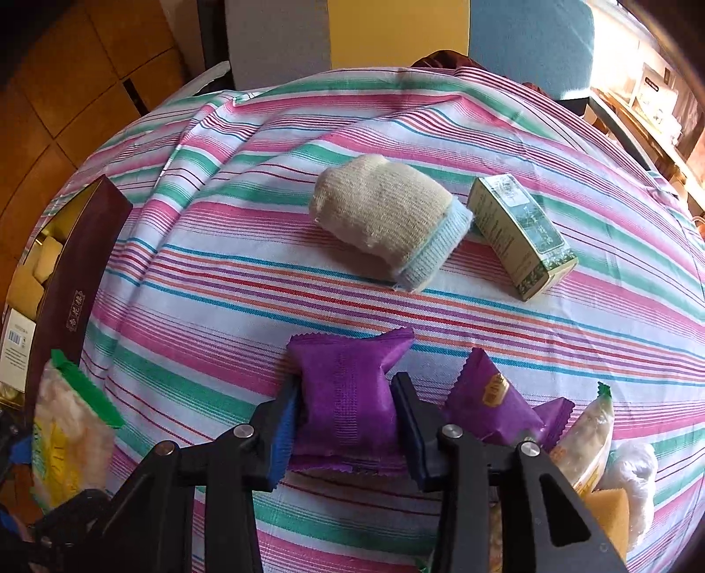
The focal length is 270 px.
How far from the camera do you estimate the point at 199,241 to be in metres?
0.162

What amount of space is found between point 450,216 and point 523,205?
0.182ft

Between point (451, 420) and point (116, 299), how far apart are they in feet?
0.756

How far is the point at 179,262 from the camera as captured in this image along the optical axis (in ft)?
0.512

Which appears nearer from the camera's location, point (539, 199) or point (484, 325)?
point (484, 325)

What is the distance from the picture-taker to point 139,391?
4.85 inches

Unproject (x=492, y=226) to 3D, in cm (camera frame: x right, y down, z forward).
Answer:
(8.4, -4.7, 13.5)

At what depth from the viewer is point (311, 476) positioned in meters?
0.105

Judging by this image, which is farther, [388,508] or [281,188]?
[281,188]

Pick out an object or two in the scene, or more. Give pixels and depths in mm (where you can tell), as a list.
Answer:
- green box (520, 234): 114 mm
- clear packet (586, 432)
- striped tablecloth (247, 282): 146 mm
- dark maroon box (75, 282)
- rolled beige sock (388, 221): 114 mm
- purple snack pouch (348, 397): 95 mm

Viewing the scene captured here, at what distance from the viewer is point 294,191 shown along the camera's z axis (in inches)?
6.80

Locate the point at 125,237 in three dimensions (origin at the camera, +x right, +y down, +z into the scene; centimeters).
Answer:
(-20.8, -6.7, 18.6)

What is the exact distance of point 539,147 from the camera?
0.180 meters

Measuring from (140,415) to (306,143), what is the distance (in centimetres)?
21.8

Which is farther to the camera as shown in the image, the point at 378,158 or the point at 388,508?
the point at 378,158

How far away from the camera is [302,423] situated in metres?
0.097

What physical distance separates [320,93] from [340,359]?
0.903 ft

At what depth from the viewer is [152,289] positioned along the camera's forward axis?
0.487ft
